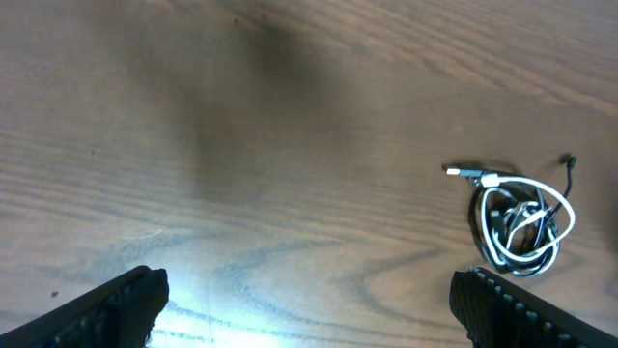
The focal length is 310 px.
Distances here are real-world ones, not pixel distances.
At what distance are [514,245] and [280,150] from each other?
0.270 metres

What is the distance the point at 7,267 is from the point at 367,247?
0.274m

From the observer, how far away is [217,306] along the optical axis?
0.829 feet

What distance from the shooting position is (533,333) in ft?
0.221

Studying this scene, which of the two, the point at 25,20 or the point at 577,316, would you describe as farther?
the point at 577,316

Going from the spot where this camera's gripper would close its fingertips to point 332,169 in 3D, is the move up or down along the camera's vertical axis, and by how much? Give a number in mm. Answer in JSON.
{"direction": "up", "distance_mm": 38}

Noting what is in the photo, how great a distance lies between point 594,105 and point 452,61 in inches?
8.35

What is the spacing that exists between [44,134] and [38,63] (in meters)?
0.054

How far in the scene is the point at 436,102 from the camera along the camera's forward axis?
0.323m

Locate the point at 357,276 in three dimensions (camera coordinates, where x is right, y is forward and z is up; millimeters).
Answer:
(42, 287, -93)

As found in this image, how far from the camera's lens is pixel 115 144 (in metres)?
0.240

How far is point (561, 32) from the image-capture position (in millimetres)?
379

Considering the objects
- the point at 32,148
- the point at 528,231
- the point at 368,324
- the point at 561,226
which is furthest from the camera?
the point at 561,226

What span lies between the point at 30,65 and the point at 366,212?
0.290 metres

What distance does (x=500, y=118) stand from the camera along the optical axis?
1.131ft

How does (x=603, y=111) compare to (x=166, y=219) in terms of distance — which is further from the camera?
(x=603, y=111)

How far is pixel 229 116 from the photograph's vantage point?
0.265 m

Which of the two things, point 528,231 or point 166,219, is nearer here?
point 166,219

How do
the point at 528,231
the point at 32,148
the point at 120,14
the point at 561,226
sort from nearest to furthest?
1. the point at 32,148
2. the point at 120,14
3. the point at 528,231
4. the point at 561,226

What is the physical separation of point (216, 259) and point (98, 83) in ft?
0.541

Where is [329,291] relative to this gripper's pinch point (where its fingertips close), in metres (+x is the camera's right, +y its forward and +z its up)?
(0.017, 0.184, -0.070)

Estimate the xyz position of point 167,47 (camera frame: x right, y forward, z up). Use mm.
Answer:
(-118, 255, 104)

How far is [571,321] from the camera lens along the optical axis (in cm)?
6.3

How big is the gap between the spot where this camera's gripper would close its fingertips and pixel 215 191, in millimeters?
181

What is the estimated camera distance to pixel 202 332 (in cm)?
24.8

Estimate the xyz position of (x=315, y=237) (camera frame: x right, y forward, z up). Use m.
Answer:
(0.003, 0.278, -0.055)

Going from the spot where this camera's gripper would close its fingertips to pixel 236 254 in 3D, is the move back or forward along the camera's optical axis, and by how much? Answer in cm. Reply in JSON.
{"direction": "forward", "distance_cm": 16.4}
